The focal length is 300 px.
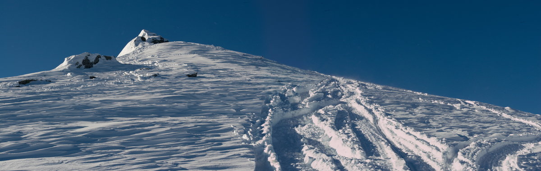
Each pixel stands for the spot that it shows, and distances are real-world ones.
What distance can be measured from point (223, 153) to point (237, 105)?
4.61 meters

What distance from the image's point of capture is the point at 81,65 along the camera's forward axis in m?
17.0

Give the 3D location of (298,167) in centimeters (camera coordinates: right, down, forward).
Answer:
(61, 179, 655)

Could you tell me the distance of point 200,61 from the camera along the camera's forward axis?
22422 mm

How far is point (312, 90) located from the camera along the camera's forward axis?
15477 mm

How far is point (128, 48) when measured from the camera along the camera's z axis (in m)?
37.8

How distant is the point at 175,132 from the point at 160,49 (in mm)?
23124

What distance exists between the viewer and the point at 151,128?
7984 mm

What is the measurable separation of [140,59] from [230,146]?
1900 cm

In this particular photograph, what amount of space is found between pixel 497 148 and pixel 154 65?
18.8 meters

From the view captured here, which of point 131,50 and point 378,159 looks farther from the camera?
point 131,50

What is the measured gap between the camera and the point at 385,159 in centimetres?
697

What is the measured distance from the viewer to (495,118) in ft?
38.7

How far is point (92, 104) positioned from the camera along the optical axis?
9.84m

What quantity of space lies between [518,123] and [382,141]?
6.66 meters

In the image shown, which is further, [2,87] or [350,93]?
[350,93]

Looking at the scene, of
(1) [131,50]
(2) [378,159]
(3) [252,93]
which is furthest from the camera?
(1) [131,50]

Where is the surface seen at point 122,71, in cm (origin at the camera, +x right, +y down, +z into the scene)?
(-840, -78, 1711)

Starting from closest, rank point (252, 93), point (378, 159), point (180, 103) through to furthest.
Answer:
1. point (378, 159)
2. point (180, 103)
3. point (252, 93)

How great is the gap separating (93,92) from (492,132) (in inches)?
556

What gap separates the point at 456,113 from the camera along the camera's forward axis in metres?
12.2

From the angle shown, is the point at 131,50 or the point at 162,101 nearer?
the point at 162,101

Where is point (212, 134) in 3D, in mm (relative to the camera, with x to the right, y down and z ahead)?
(-1531, 1283, 7887)
